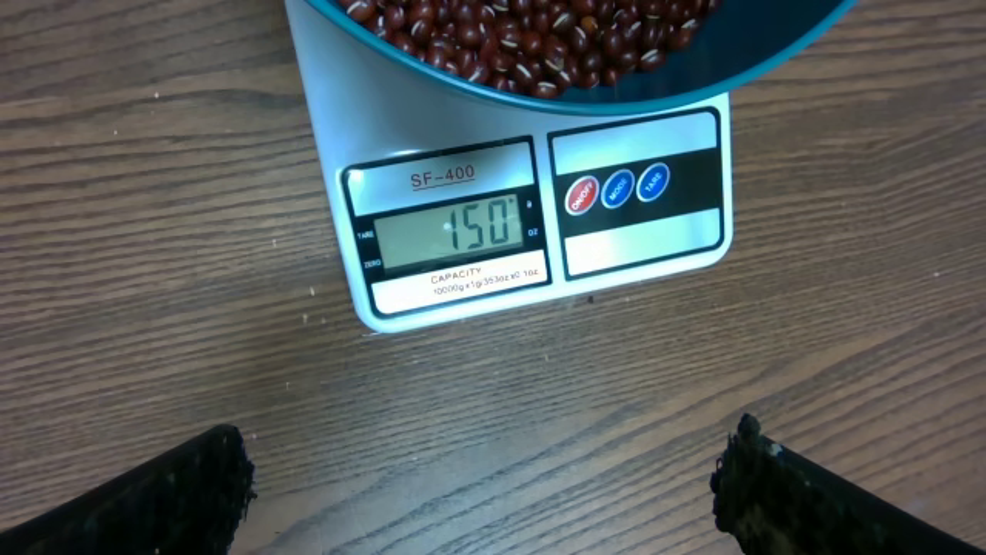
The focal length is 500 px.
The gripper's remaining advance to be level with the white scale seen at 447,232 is 10.1 centimetres.
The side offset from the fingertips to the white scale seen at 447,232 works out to 1.7 centimetres left.
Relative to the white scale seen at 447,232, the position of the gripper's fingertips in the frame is lower.
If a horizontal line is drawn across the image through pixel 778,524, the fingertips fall above it.
